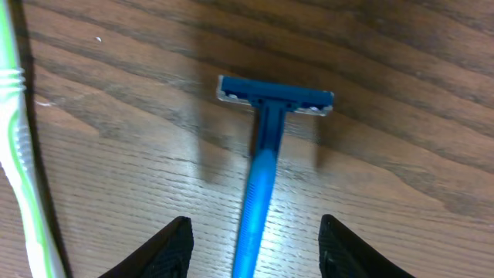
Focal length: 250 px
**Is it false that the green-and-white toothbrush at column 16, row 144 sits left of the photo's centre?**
No

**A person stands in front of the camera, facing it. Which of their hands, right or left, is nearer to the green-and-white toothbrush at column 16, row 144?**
Right

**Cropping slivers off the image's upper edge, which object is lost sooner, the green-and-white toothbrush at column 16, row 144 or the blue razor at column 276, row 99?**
The blue razor

